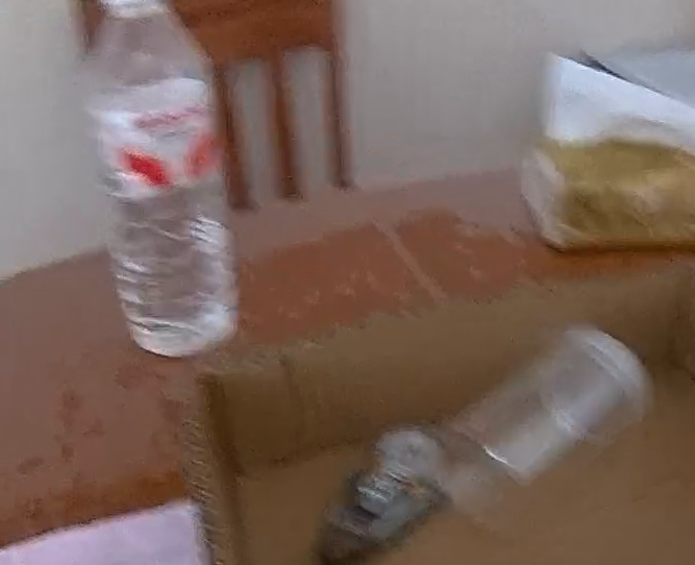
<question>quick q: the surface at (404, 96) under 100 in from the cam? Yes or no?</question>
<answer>Yes</answer>
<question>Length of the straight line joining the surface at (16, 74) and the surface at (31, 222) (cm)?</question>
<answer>24.5</answer>
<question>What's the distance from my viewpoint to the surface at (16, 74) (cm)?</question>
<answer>108.2</answer>
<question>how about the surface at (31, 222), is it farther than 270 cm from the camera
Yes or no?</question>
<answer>No</answer>
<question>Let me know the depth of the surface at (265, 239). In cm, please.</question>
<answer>56.8</answer>
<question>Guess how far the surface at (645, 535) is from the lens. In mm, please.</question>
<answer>288</answer>
